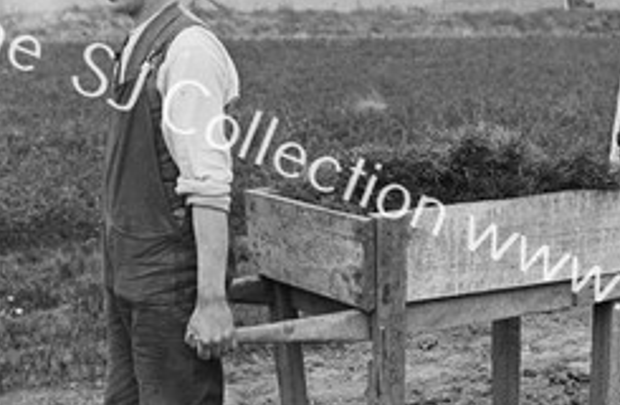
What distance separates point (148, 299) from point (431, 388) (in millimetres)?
2582

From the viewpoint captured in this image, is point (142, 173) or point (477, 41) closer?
point (142, 173)

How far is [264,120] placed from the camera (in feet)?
50.0

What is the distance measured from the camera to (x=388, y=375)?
4.68 metres

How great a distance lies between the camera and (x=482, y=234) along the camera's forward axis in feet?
15.9

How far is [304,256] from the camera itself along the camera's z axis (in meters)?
4.87

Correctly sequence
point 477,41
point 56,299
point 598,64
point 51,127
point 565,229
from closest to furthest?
point 565,229
point 56,299
point 51,127
point 598,64
point 477,41

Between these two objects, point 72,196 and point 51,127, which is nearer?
point 72,196

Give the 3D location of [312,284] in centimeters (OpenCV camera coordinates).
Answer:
(1, 27, 485)

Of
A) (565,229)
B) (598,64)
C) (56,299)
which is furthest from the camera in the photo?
(598,64)

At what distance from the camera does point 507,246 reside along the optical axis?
4.89 metres

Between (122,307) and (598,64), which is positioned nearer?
(122,307)

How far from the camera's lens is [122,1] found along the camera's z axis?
13.7 ft

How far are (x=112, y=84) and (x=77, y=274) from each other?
4.84 m

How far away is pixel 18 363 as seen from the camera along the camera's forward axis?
270 inches

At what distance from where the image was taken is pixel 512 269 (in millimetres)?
4924

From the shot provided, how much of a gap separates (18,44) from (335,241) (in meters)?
22.3

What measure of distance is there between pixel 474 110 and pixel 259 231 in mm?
11892

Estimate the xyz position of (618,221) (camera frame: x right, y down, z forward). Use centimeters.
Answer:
(108, 7, 513)

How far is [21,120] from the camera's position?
15.7 meters

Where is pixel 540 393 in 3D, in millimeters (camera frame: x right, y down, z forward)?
(1006, 836, 6416)

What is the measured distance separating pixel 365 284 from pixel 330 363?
2478mm

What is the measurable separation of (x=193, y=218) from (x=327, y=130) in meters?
10.8
